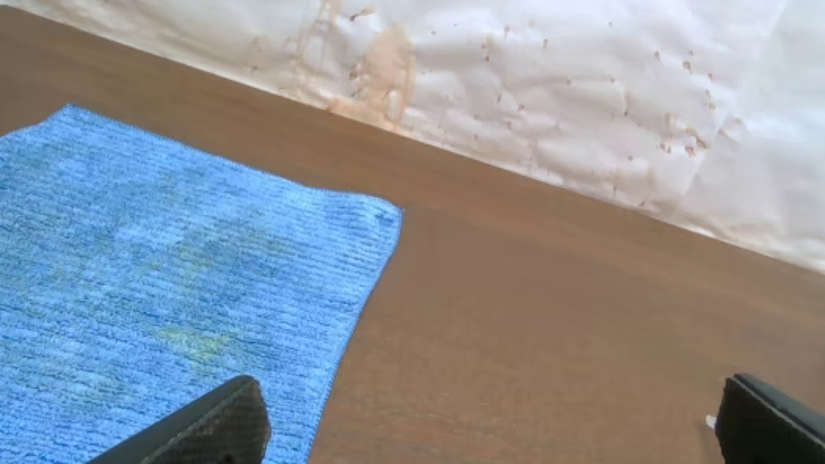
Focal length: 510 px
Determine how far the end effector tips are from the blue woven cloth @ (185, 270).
It's 29.2 centimeters.
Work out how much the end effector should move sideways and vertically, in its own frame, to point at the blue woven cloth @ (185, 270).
Move the gripper 19.9 centimeters to the left and 9.8 centimeters down.
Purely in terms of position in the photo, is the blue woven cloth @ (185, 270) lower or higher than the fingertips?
In the photo, the blue woven cloth @ (185, 270) appears higher than the fingertips.
